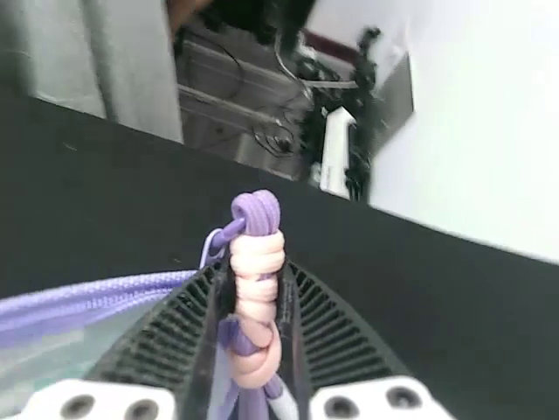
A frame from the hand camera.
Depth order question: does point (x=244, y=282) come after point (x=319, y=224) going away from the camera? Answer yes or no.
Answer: no
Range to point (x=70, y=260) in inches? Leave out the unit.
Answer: 11.5
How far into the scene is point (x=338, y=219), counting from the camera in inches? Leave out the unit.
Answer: 14.4
